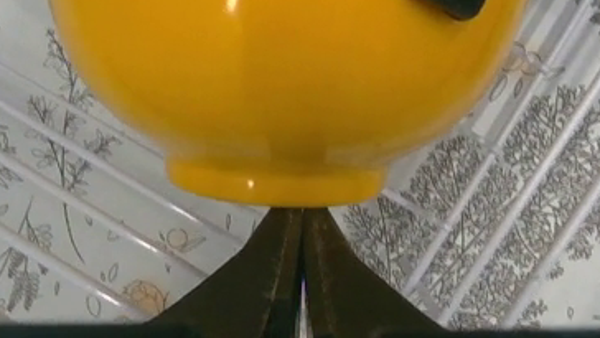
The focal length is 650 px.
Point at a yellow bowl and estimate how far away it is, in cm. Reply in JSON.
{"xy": [234, 10], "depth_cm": 10.2}
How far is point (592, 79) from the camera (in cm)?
23.2
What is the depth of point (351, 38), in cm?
10.4
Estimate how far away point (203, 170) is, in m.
0.131
